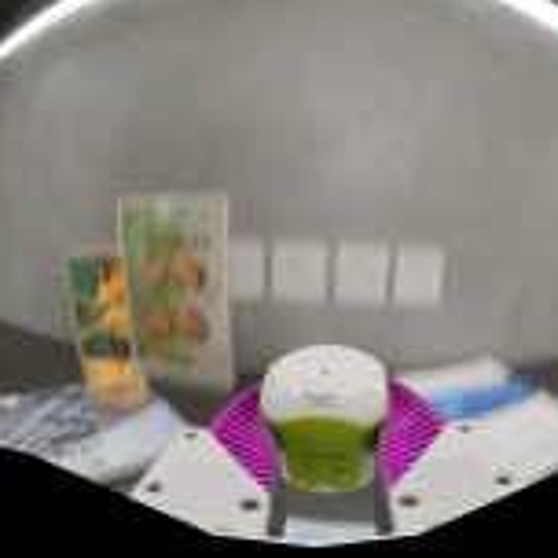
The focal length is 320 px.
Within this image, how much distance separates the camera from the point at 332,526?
0.238 meters

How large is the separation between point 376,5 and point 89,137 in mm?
636

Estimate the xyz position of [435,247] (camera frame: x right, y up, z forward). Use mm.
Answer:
(267, 51, 506)

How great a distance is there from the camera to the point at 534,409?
0.333 m

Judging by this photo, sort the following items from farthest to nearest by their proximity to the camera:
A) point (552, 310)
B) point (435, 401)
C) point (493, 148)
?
point (552, 310), point (493, 148), point (435, 401)

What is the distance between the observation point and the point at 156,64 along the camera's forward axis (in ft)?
1.610

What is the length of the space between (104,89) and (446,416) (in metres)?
0.848

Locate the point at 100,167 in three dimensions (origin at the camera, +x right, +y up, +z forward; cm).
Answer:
(-36.0, 21.0, 53.5)

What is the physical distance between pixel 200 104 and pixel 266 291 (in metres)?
0.352

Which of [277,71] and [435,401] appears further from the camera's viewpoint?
[277,71]

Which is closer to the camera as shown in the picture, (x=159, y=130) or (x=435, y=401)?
(x=435, y=401)

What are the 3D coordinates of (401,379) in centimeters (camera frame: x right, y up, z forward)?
(20.2, -17.3, 49.5)

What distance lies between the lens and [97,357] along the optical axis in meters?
0.384

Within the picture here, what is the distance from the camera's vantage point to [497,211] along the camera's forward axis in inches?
18.99

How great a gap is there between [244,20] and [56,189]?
521mm

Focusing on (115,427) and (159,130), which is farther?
(159,130)

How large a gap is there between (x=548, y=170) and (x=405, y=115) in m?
0.341

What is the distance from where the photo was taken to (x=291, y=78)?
0.477 m

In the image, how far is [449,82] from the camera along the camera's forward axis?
449mm

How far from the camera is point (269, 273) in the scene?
53.8cm

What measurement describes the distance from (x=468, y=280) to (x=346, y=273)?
0.751ft

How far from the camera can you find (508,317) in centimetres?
51.5

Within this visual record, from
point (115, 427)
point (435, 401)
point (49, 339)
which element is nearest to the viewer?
point (115, 427)
